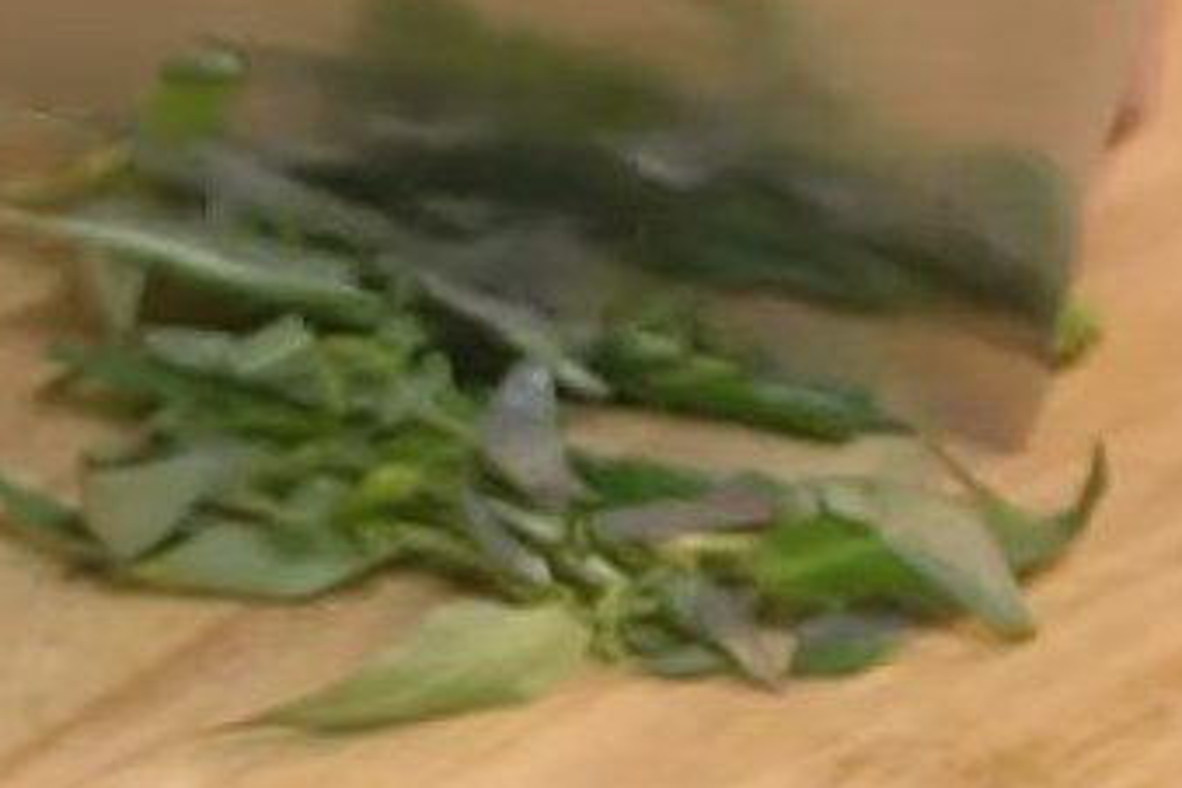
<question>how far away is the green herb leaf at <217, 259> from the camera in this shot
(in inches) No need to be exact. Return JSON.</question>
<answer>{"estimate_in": 46}</answer>
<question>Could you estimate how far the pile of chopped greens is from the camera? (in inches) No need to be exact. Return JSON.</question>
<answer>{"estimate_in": 47}</answer>
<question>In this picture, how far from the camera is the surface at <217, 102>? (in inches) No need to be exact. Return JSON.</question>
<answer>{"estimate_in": 47}</answer>
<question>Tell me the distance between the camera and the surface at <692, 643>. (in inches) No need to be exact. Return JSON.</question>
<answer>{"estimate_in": 45}</answer>
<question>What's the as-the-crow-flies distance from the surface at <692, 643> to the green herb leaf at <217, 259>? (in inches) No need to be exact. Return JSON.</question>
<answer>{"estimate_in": 3}</answer>
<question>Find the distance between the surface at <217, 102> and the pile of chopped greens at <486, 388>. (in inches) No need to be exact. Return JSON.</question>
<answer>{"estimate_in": 2}</answer>
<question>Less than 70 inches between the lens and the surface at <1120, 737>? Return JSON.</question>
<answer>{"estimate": true}</answer>
